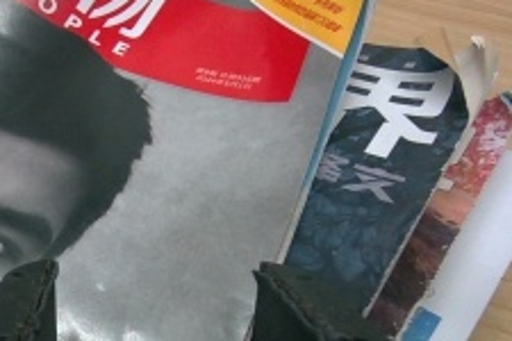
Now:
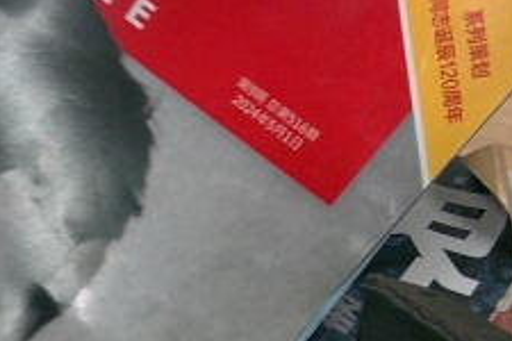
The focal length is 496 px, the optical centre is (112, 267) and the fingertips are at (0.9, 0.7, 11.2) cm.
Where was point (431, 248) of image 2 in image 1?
[394, 115]
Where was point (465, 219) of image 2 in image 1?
[418, 92]
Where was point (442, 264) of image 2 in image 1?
[405, 125]
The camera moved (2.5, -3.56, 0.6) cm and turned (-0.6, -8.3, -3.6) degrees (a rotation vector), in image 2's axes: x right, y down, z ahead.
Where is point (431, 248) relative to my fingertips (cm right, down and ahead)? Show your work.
Same point in image 1: (394, 115)
Lens distortion: small
With the camera's turn undone = (394, 115) rotated by (0.6, 8.3, 3.6) degrees = (510, 116)
Shift in y = 116 - 248 = -132 px
Pixels from centre = 116 - 267 = -151 px
Depth = (focal length * move down - pixels from centre * move ahead) / shift = (496 * (-3.56) - (-151) * 0.6) / (-132) = (-1765.76 - (-90.6)) / (-132) = -1675.16 / (-132) = 12.7 cm
Right of the camera = (x - centre x) * depth / focal length = (431 - 112) * 12.7 / 496 = 8.2 cm
Down from the camera = (y - centre y) * depth / focal length = (248 - 267) * 12.7 / 496 = -0.5 cm
Offset = (right, down, depth) - fingertips = (8.2, -0.5, 12.7) - (0.9, 0.7, 11.2) = (7.3, -1.2, 1.5) cm
Would closing now pinch that exact spot? no
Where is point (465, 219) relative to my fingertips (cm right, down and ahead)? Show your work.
Same point in image 1: (418, 92)
Lens distortion: small
With the camera's turn undone = (418, 92) rotated by (0.6, 8.3, 3.6) degrees = (542, 90)
Shift in y = 90 - 219 = -129 px
Pixels from centre = 90 - 267 = -177 px
Depth = (focal length * move down - pixels from centre * move ahead) / shift = (496 * (-3.56) - (-177) * 0.6) / (-129) = (-1765.76 - (-106.2)) / (-129) = -1659.56 / (-129) = 12.9 cm
Right of the camera = (x - centre x) * depth / focal length = (465 - 112) * 12.9 / 496 = 9.2 cm
Down from the camera = (y - centre y) * depth / focal length = (219 - 267) * 12.9 / 496 = -1.2 cm
Offset = (right, down, depth) - fingertips = (9.2, -1.2, 12.9) - (0.9, 0.7, 11.2) = (8.3, -1.9, 1.7) cm
Would closing now pinch that exact spot? no
